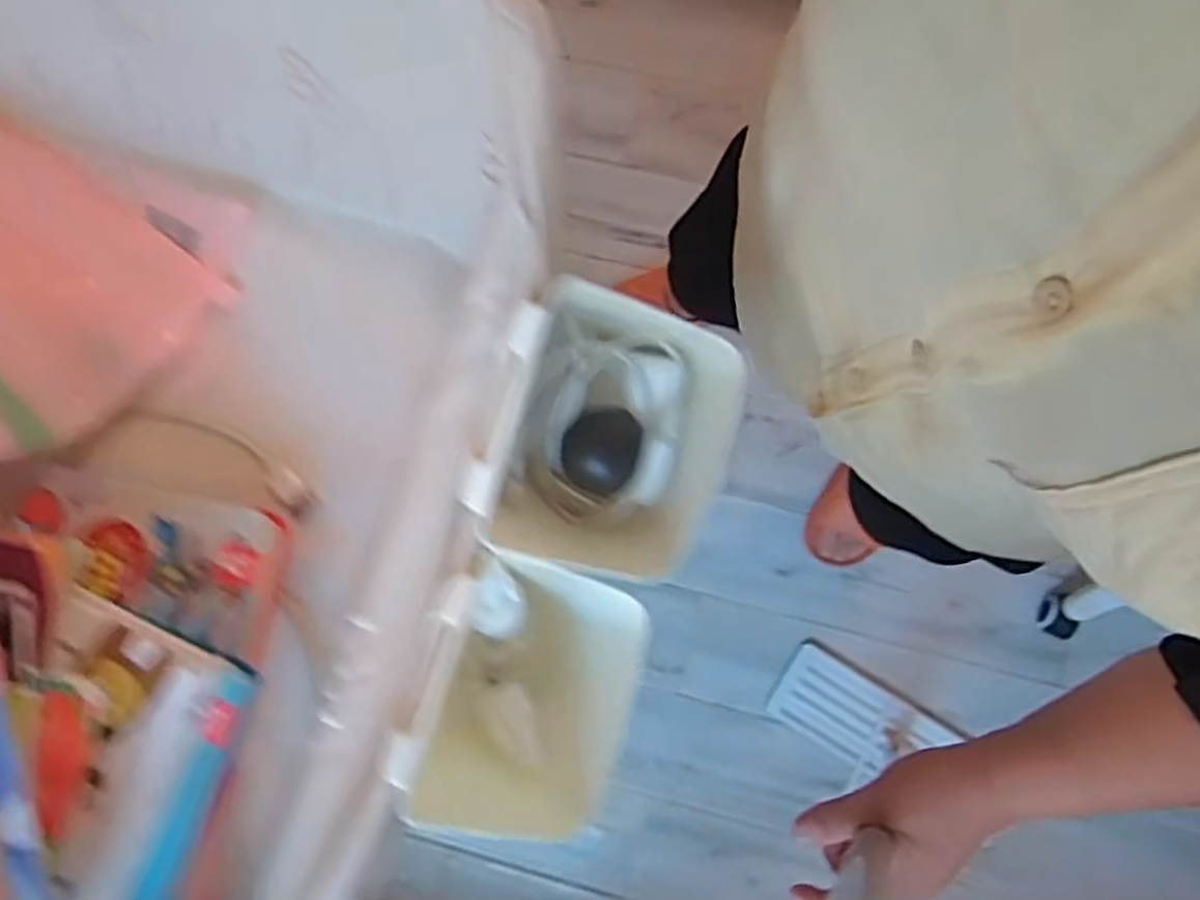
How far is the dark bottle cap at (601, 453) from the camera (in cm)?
39.7
